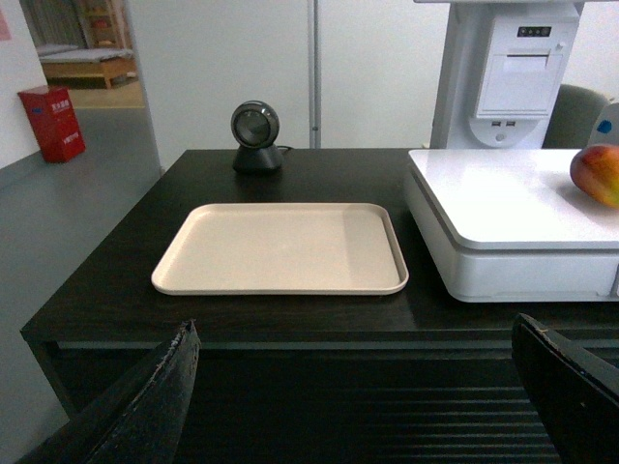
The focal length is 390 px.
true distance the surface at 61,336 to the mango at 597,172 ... 23.3 inches
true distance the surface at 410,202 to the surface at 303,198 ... 7.3 inches
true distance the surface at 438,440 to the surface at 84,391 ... 16.1 inches
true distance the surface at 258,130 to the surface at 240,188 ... 4.8 inches
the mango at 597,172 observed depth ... 16.5 inches
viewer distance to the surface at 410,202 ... 22.3 inches
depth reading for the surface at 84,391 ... 16.7 inches
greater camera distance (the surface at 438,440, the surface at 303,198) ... The surface at 303,198
